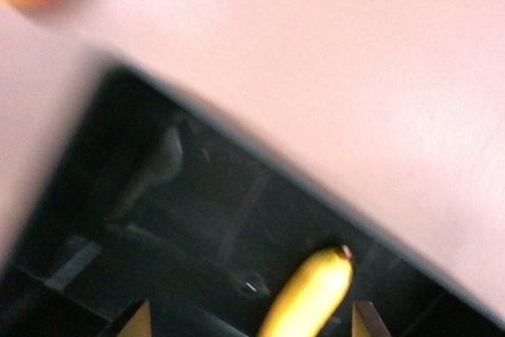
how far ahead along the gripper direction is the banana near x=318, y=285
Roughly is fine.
around 98 millimeters
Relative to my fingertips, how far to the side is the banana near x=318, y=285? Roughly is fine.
right: 45 millimeters
